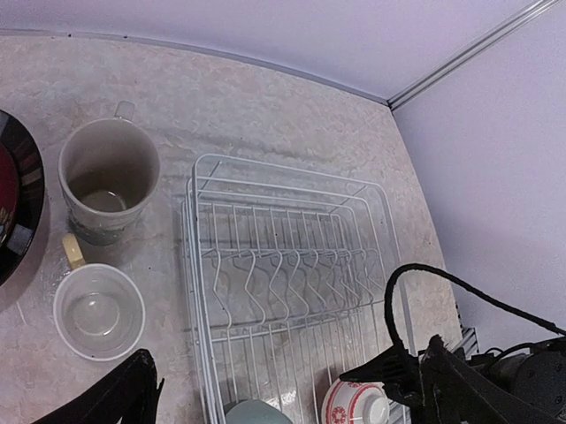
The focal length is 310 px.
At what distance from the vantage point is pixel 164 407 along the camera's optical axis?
29.3cm

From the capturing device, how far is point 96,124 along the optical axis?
0.230 metres

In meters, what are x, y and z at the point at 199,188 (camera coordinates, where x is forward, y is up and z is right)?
(0.422, 0.033, -0.117)

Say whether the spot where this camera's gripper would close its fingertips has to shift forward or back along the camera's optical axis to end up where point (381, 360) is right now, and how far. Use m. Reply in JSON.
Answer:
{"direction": "forward", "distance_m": 0.123}

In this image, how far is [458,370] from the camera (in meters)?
0.070

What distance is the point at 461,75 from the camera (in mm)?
745

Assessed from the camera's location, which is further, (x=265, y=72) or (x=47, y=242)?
(x=265, y=72)

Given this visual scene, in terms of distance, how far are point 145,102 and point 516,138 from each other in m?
0.838

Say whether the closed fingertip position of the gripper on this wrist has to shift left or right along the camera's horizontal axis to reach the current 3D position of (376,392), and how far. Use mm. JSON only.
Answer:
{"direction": "right", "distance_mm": 131}

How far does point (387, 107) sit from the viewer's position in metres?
0.877

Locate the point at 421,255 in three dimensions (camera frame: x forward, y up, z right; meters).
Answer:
(0.694, -0.103, 0.328)

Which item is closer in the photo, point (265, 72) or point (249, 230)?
point (249, 230)

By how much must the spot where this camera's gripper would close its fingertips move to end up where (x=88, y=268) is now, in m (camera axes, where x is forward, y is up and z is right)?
(0.128, 0.004, -0.163)

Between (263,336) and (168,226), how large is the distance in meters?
0.193

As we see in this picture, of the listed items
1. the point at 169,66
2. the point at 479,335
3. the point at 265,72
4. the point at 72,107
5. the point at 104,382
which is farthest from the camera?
the point at 479,335

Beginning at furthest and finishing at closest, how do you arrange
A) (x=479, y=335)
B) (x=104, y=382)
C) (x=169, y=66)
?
(x=479, y=335), (x=169, y=66), (x=104, y=382)

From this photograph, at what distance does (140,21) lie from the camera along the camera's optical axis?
16.95 inches

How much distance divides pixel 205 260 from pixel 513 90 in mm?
839

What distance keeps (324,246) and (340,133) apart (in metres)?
0.277

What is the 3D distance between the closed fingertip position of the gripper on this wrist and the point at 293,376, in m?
0.356

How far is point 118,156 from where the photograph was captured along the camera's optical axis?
0.908 feet

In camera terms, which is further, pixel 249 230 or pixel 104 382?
pixel 249 230

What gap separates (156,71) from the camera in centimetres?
44.5

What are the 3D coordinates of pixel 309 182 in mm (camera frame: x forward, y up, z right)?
(554, 54, 46)

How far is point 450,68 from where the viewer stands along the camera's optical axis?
2.478 feet

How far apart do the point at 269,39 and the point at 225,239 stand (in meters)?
0.417

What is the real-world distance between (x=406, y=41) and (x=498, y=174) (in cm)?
41.7
